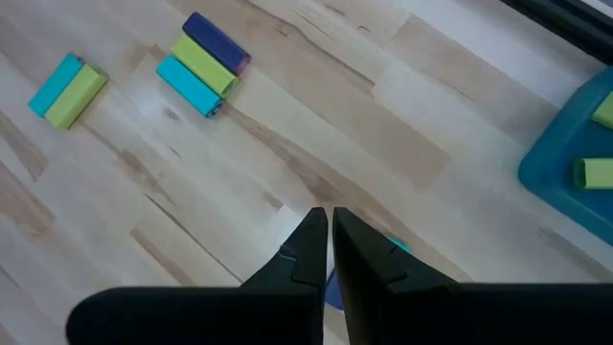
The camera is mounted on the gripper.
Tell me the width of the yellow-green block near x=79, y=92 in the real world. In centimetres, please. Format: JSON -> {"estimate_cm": 2.8}
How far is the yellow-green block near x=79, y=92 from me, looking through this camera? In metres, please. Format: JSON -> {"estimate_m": 0.333}
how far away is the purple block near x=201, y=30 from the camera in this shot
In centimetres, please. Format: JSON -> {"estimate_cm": 31.3}
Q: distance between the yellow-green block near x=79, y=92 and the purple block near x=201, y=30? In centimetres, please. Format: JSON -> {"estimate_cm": 15.1}
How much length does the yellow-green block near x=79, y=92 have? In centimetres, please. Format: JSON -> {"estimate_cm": 7.7}
